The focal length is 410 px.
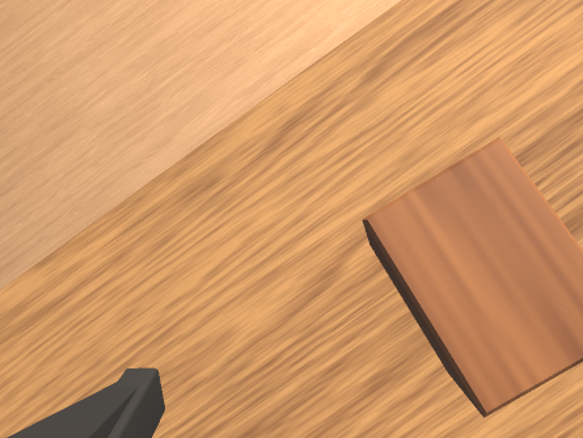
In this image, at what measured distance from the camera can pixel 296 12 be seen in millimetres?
869

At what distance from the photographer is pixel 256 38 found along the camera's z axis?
2.882 ft

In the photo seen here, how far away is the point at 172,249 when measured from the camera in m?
0.167

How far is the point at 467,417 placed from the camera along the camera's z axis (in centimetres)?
13.2

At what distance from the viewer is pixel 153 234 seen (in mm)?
170

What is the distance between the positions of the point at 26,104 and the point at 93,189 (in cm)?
27.4

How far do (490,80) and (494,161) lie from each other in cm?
7.5

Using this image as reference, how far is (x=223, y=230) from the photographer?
0.164 meters

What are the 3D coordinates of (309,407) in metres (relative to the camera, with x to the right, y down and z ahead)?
(0.007, 0.067, 0.144)

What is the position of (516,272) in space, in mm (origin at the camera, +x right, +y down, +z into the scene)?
(51, 12, 88)

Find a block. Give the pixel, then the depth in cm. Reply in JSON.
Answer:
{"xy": [495, 278], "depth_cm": 8.8}

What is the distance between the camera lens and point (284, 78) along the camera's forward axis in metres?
0.847

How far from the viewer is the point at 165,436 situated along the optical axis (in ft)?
0.506
